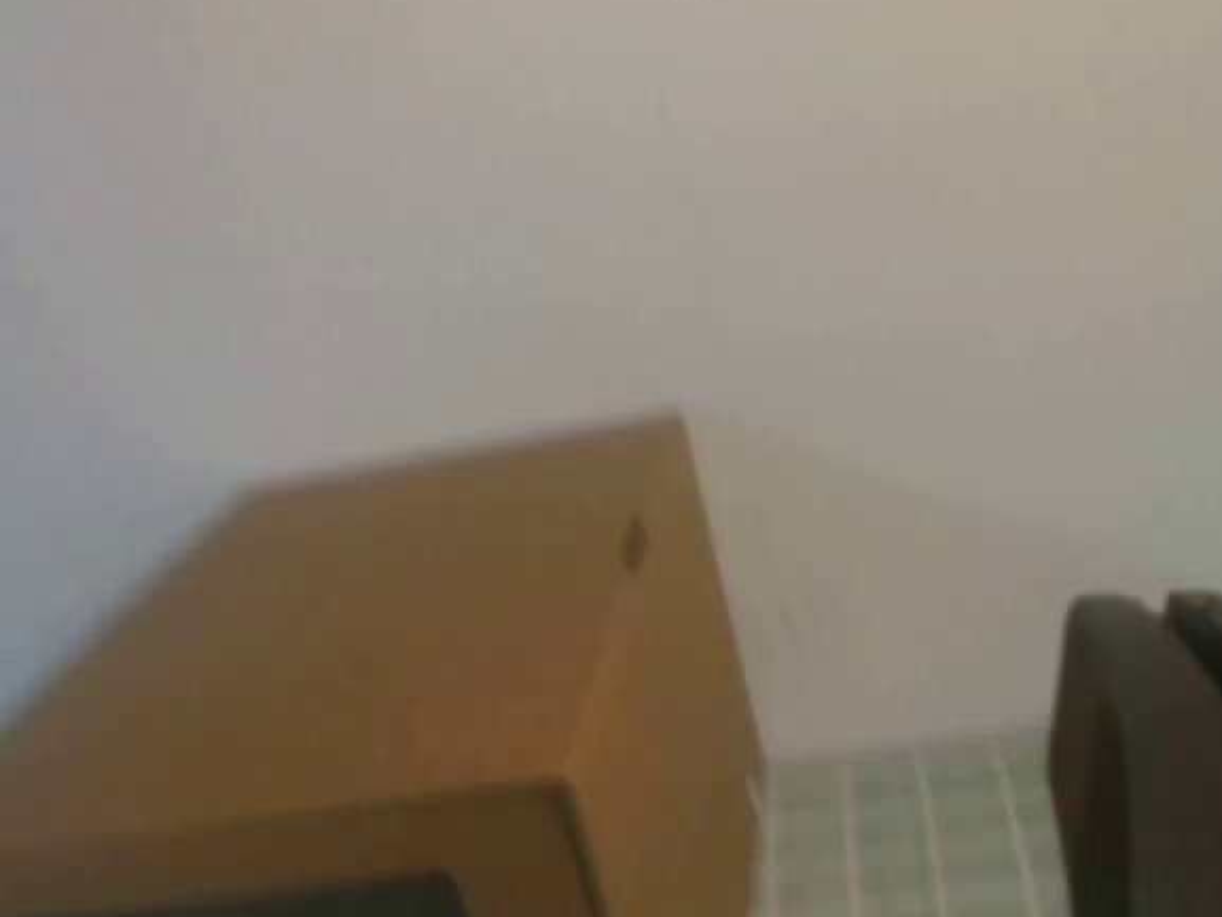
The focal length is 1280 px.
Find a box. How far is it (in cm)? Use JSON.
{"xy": [458, 668], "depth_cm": 49.1}
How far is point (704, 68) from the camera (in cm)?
64.5
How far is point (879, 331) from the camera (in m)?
0.70
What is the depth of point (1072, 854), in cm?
11.1
